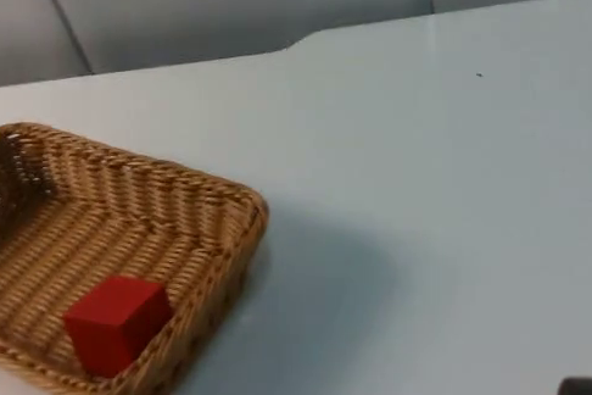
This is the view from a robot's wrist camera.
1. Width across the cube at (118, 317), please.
around 0.074 m
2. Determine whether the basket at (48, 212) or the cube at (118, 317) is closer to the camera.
the cube
